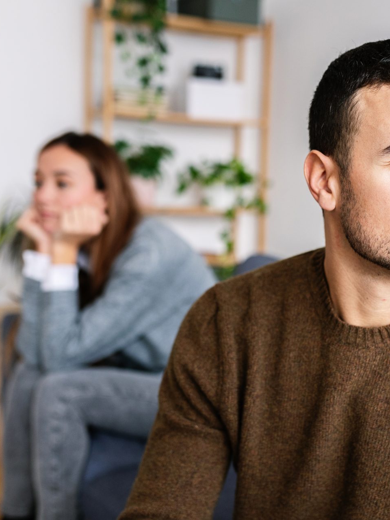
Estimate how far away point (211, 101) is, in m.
3.213
